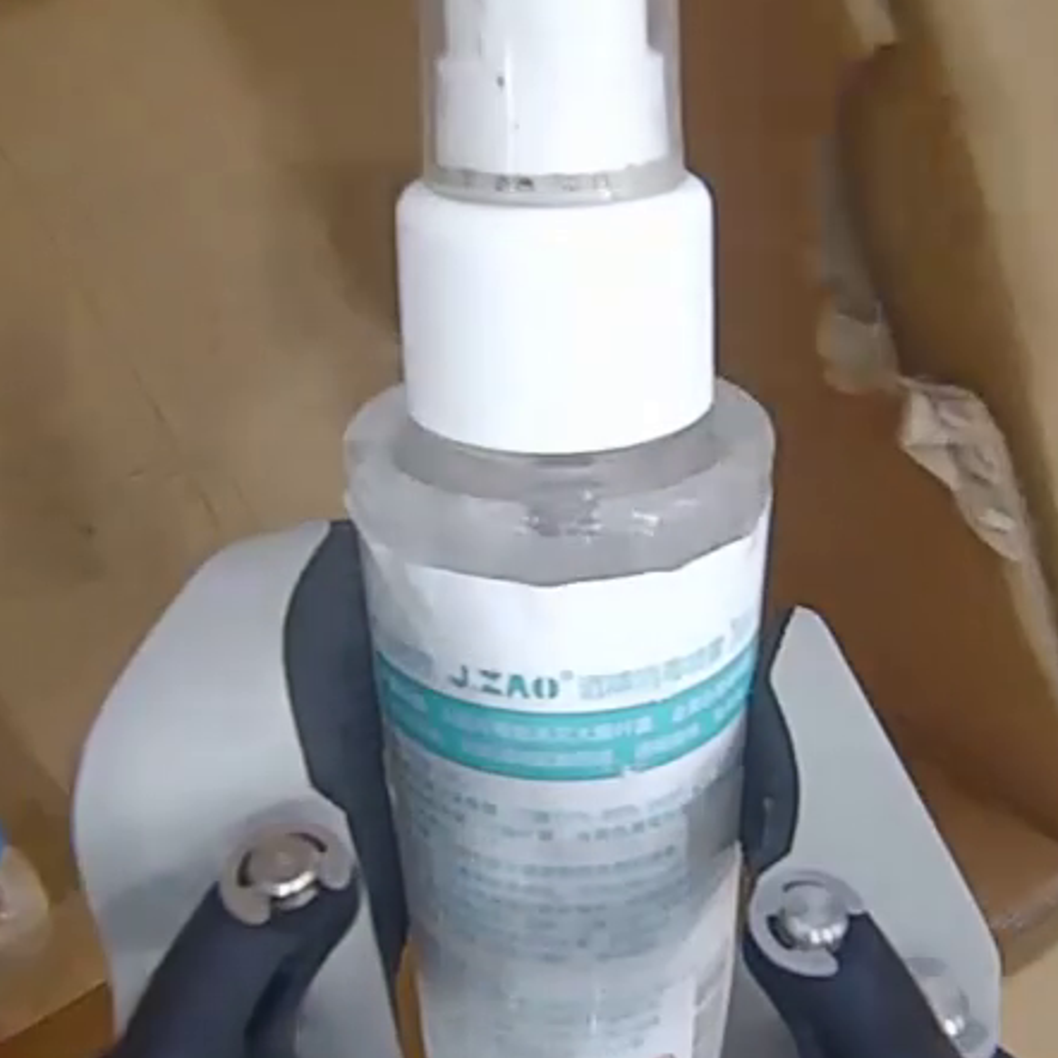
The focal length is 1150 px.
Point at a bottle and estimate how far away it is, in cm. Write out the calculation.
Position in the image: (558, 487)
Edge pixels: (348, 473), (771, 473)
Apparent size = 771 - 348 = 423 px
Actual size ≈ 3.8 cm
Distance = focal length * actual size / apparent size = 1150 * 3.8 / 423 = 10.3 cm
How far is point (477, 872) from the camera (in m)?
0.113
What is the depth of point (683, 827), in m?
0.111
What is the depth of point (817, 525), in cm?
23.4
